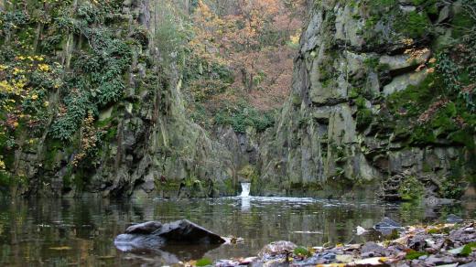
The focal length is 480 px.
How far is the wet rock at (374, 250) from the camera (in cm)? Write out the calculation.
Edges: (360, 250), (385, 248)
Physical span ≈ 26.8 cm
Apparent span = √((385 − 360)² + (250 − 248)²) = 25 px
Distance from the camera = focal length × physical span ÷ apparent span = 480 × 26.8 ÷ 25 = 514.6 cm
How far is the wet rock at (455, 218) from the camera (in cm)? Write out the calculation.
Edges: (446, 219), (463, 219)
Physical span ≈ 37.4 cm
Apparent span = 463 − 446 = 17 px
Distance from the camera = focal length × physical span ÷ apparent span = 480 × 37.4 ÷ 17 = 1056.0 cm
